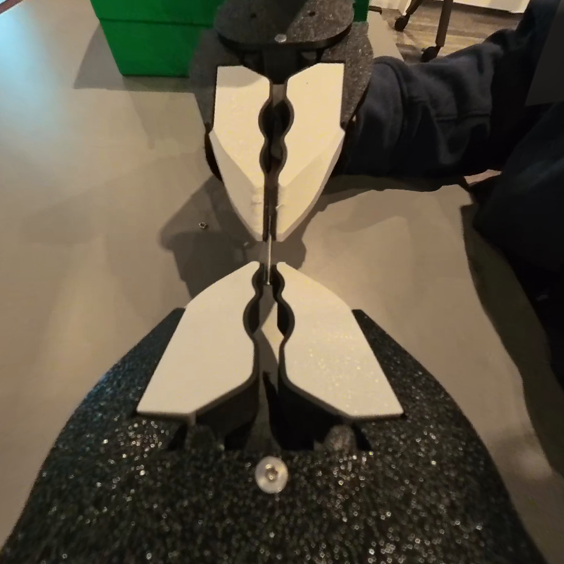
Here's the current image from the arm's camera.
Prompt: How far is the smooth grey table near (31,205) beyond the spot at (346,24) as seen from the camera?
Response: 60 mm

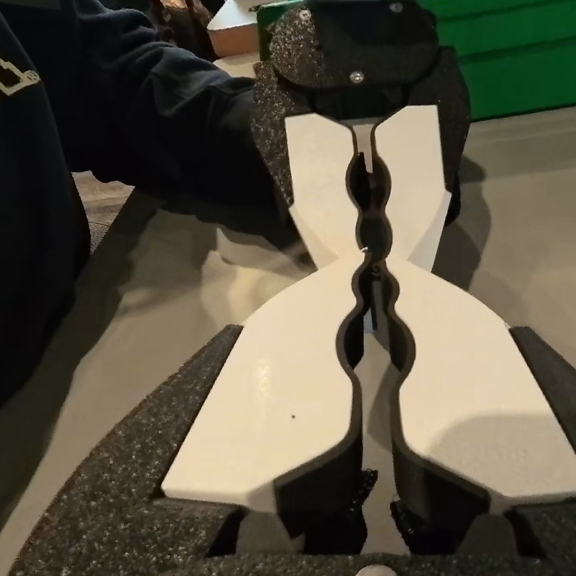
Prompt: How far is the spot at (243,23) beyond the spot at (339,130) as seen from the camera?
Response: 388 mm

